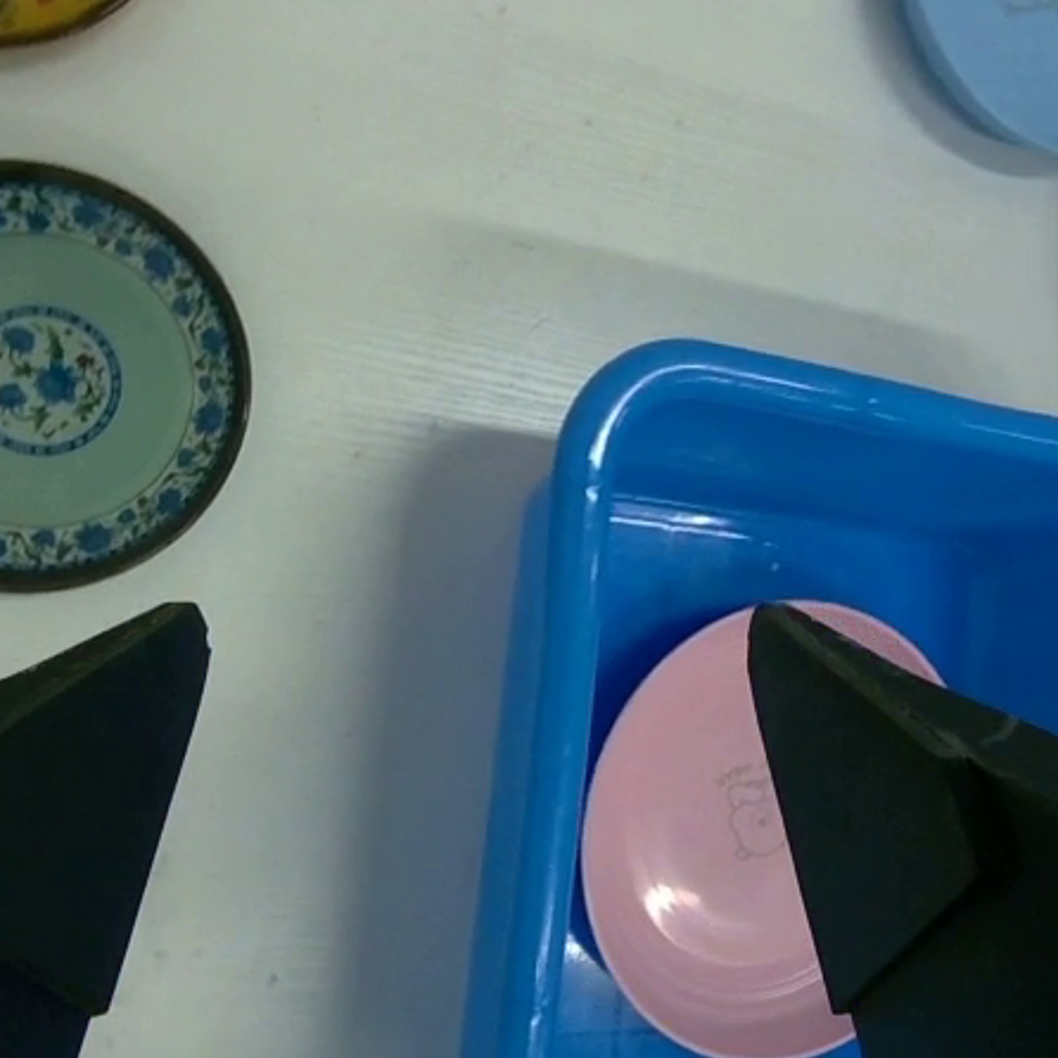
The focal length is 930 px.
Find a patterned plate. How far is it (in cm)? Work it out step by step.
Location: (10, 371)
Opposite edges: (10, 162), (10, 589)
Size in the image = 589 − 162 = 427 px
Actual size ≈ 14.8 cm
Depth = focal length × actual size / size in the image = 930 × 14.8 / 427 = 32.2 cm
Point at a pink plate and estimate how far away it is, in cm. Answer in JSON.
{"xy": [691, 888], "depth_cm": 40.4}
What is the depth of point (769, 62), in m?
0.437
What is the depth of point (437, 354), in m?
0.383
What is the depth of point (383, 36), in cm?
37.7
